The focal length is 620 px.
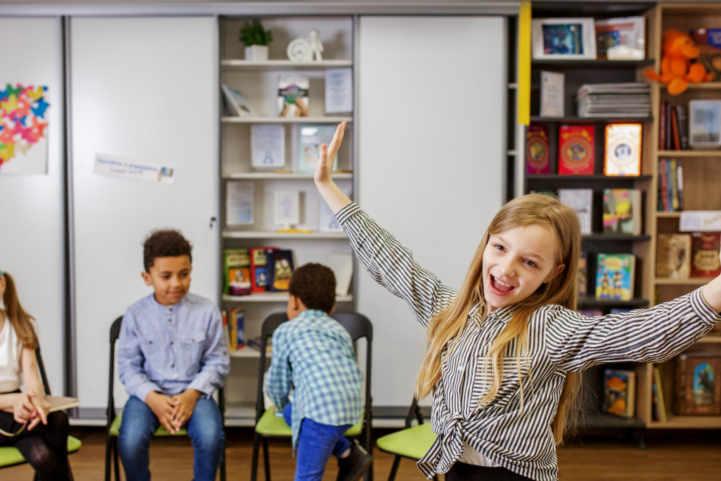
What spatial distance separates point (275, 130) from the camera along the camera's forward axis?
3.52 meters

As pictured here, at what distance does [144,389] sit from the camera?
2301 mm

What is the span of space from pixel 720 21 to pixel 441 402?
3.31 metres

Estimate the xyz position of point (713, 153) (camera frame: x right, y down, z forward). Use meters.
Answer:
(1.82, -0.45, 3.27)

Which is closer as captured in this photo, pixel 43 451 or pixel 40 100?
pixel 43 451

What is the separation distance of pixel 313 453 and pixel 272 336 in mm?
552

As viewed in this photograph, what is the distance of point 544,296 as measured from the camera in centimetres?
123

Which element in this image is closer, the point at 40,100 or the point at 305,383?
the point at 305,383

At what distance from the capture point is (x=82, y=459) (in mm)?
3041

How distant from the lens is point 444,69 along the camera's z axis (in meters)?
3.27

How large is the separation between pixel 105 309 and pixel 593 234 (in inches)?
104

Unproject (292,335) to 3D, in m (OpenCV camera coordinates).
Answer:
(-0.24, 0.33, 2.14)

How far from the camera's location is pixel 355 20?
128 inches

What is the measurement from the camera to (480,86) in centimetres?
327

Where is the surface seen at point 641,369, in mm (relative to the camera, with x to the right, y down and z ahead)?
(1516, 698, 3377)

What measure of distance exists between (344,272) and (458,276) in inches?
24.5

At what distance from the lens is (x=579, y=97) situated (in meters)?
3.44

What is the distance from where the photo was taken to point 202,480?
225cm

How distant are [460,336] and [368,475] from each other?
49.7 inches

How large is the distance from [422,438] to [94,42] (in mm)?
2589
